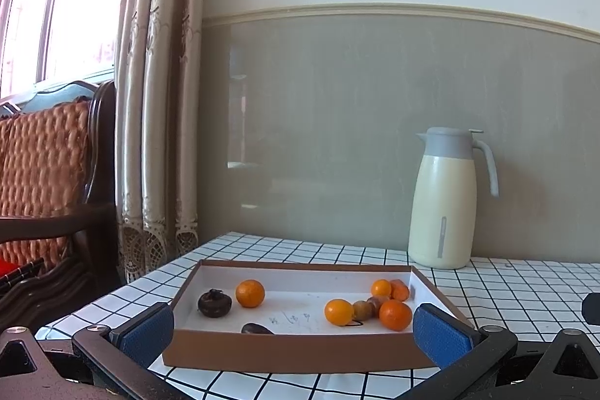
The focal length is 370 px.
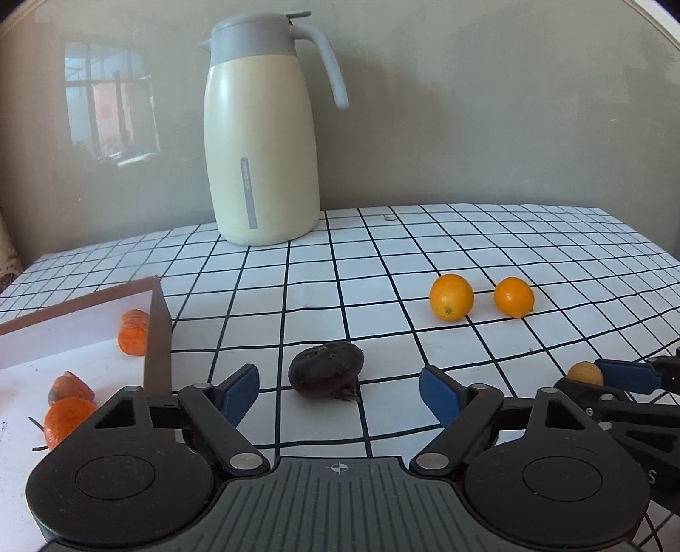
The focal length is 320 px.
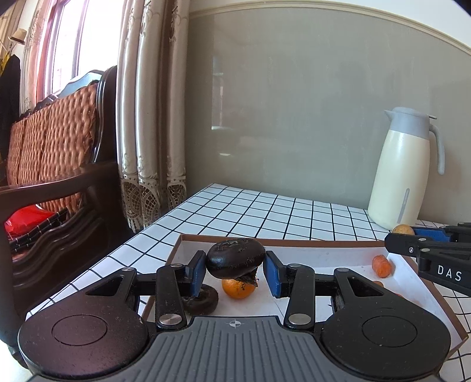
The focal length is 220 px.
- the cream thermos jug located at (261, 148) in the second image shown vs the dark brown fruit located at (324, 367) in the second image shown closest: The dark brown fruit.
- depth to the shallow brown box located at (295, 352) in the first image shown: 339 mm.
